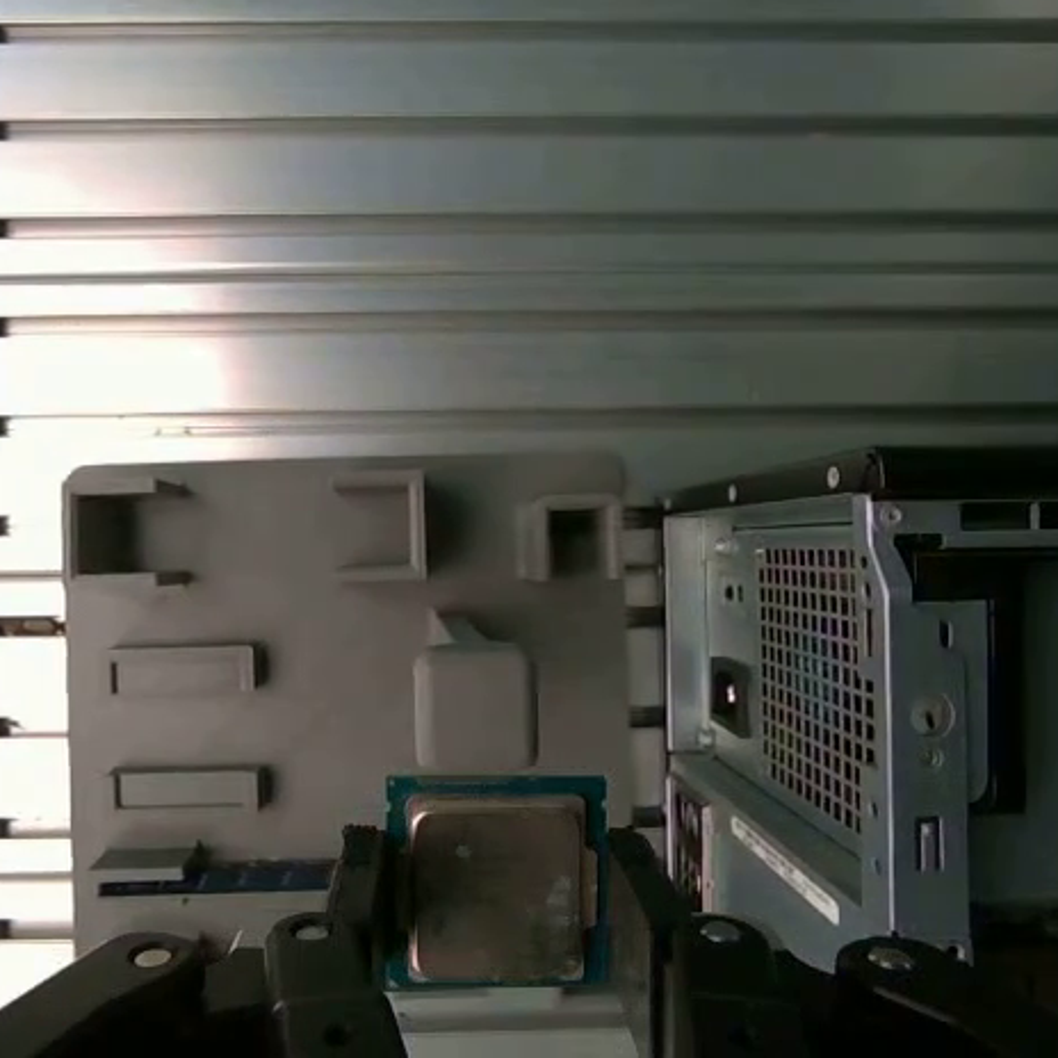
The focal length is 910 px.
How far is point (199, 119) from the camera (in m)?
0.362
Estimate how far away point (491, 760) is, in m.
0.213
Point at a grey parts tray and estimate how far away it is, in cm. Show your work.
Position in the image: (295, 635)
Edge pixels: (72, 708), (626, 694)
Span in pixels = √((626 - 72)² + (708 - 694)²) = 554 px
Real span ≈ 21.6 cm
Depth = focal length · real span / span in pixels = 910 · 21.6 / 554 = 35.5 cm
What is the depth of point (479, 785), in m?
0.154
